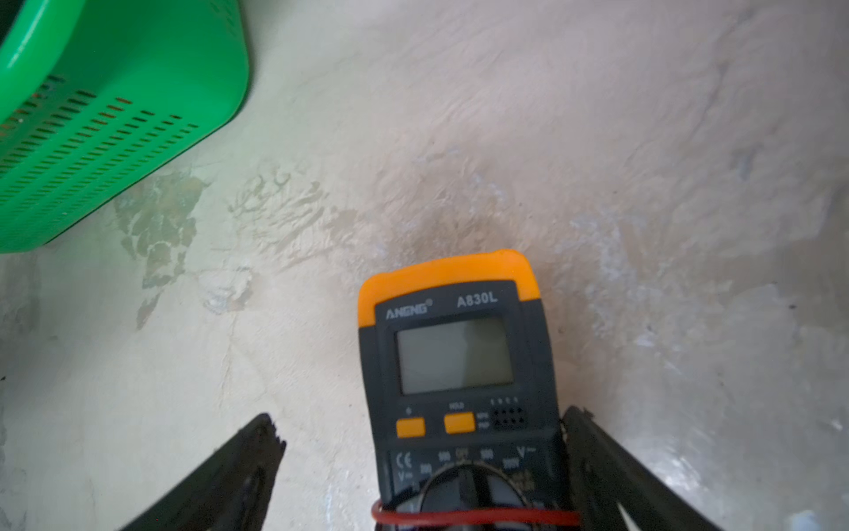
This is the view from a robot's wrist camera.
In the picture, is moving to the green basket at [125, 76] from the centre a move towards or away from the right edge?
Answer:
away from
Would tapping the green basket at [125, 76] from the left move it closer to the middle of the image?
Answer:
yes
